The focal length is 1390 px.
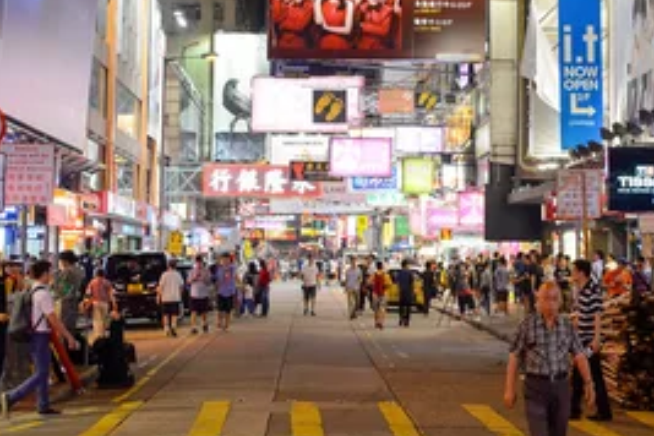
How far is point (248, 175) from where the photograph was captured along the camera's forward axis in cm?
6635

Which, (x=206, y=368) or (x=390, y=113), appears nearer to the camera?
(x=206, y=368)

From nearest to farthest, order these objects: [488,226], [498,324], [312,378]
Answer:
[312,378] < [498,324] < [488,226]

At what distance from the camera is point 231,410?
17.3m

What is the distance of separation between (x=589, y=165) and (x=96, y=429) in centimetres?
2396

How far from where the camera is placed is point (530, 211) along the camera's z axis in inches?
1982

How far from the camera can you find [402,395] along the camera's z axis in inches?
772

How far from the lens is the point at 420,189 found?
61.6 m

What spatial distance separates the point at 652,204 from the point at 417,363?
5493 millimetres

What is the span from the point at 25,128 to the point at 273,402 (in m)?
21.5

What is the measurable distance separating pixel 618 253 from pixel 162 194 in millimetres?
40144

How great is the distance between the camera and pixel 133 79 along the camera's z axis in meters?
64.7

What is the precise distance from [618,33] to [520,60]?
868 centimetres

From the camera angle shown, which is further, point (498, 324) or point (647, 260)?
point (498, 324)

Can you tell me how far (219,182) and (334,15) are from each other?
29276 mm

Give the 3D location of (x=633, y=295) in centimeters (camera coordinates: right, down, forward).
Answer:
(408, 103, 1846)

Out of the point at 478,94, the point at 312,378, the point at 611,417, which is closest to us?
the point at 611,417

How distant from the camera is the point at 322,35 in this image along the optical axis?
37957 mm

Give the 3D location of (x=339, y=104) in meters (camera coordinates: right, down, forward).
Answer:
(0.48, -4.41, 53.63)

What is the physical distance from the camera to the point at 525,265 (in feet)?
136

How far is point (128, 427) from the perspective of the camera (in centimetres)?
1561

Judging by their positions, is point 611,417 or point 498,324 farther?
point 498,324

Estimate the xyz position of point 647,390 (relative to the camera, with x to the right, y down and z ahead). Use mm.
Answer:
(4173, 2241, 18092)
